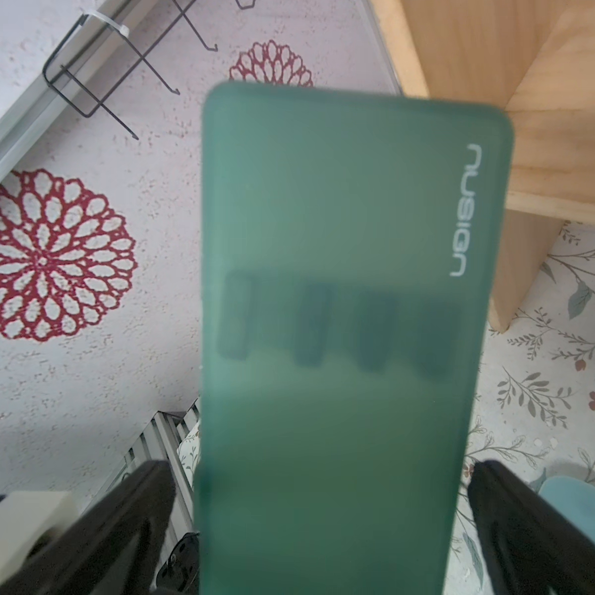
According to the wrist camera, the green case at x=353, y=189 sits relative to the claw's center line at 0.073 m up.
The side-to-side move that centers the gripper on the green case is 0.007 m right.
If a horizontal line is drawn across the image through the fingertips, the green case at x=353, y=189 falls above it.
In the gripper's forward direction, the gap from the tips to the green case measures 0.020 m.
